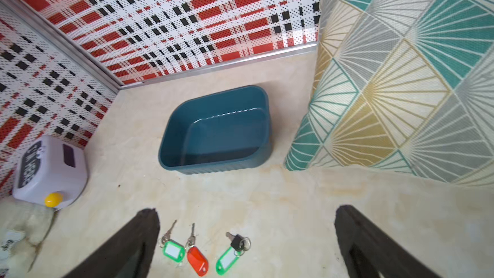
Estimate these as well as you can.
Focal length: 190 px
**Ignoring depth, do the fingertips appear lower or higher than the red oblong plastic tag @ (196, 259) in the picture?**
higher

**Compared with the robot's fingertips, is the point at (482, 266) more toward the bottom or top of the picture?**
bottom

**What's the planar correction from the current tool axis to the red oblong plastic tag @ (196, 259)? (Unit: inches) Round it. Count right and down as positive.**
-3, 11

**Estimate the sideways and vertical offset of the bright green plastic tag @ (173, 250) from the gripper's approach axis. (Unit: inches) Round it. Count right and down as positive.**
-5, 11

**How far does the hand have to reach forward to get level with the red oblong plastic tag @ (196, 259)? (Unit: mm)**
126

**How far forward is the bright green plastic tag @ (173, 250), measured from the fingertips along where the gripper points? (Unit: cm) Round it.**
14

